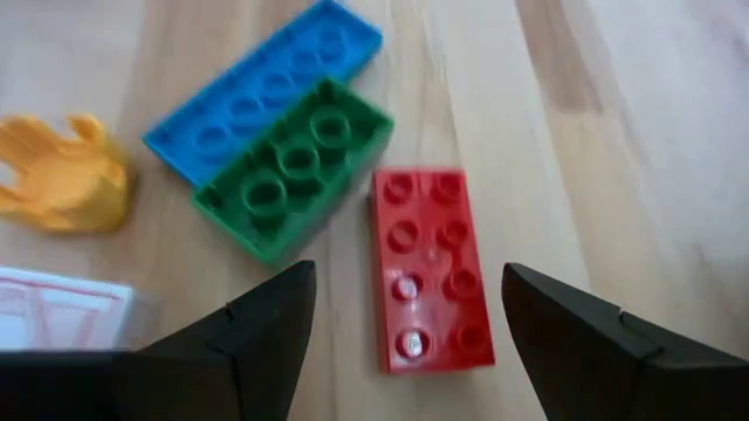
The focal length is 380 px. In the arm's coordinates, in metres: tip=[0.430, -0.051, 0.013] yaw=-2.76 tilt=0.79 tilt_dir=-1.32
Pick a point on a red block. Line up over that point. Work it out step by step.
Red block: pixel (432, 266)
Going straight down, the gripper lands at: (407, 280)
Offset right in the image ≈ 0.008 m
Offset up in the image ≈ 0.006 m
Image right, in the arm's axes = (cos(yaw), sin(yaw)) = (cos(-2.76), sin(-2.76)) = (-0.928, -0.372)
Image up, in the arm's axes = (-sin(yaw), cos(yaw)) = (0.372, -0.928)
Move = offset right × image right + offset up × image up = 0.008 × (-0.928, -0.372) + 0.006 × (0.372, -0.928) = (-0.005, -0.009) m
New position = tip + move = (0.430, -0.051) + (-0.005, -0.009) = (0.425, -0.060) m
Length of the move = √((-0.005)² + (-0.009)²) = 0.010 m
Already lined up (within 0.02 m)? 0.010 < 0.02, so yes
